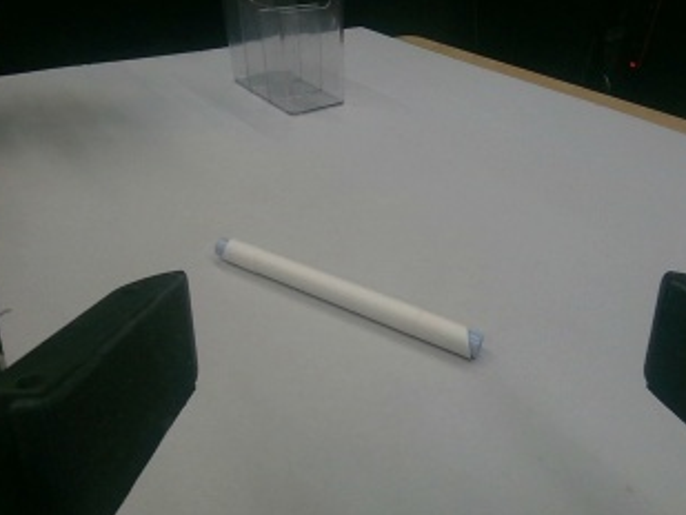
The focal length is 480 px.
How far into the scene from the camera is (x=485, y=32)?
60.44 inches

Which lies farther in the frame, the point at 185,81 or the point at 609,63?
the point at 609,63

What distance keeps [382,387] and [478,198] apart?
0.171m

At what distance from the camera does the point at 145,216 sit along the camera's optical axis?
0.992 feet

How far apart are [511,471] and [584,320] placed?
0.094 m

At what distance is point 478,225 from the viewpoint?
0.960 feet

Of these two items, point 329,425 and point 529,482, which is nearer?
point 529,482

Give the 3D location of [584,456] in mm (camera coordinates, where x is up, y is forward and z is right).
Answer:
(-71, 168, 87)

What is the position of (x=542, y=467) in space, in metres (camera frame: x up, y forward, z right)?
(-0.074, 0.165, 0.070)

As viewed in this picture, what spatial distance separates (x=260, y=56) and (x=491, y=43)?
1367mm

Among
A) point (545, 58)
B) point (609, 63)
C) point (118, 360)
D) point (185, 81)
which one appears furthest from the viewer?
point (609, 63)

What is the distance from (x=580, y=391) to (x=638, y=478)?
0.038 m

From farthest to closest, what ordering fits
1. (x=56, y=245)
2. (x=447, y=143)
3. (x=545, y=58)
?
1. (x=545, y=58)
2. (x=447, y=143)
3. (x=56, y=245)

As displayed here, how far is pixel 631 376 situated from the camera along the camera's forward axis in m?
0.196

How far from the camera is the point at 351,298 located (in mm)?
226

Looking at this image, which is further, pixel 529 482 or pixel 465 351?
pixel 465 351

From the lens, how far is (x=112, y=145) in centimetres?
38.6

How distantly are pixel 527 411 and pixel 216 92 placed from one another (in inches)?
16.95

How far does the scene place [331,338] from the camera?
0.218m

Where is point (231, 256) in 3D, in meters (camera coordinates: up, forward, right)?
(0.001, 0.256, -0.058)

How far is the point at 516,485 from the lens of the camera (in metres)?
0.161

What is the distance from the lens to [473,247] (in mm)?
274

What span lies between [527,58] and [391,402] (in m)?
1.762
